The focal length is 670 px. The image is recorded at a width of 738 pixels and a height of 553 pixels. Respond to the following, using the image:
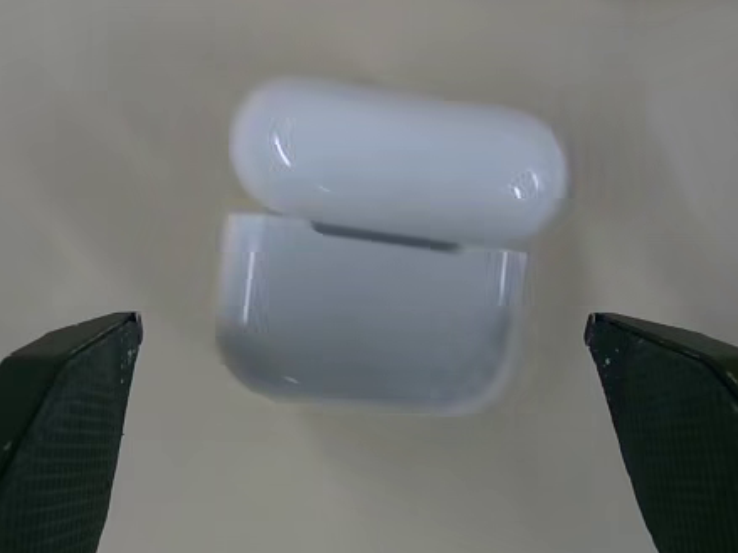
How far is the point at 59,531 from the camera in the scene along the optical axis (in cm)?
6.7

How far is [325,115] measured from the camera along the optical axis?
97 mm

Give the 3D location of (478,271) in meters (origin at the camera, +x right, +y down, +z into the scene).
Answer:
(0.016, -0.001, 0.100)

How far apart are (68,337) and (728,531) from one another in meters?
0.079

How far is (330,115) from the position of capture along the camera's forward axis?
0.319ft

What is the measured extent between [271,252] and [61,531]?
0.047m

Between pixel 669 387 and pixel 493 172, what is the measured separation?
0.124 ft

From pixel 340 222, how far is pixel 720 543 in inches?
2.41

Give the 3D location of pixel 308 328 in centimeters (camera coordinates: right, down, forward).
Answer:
(-0.9, 0.8, 9.7)

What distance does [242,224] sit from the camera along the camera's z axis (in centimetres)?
10.2

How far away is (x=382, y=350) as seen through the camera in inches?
3.85

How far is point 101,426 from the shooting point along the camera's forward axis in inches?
3.22

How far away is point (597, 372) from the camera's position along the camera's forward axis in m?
0.108

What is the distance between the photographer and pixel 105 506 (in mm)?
84

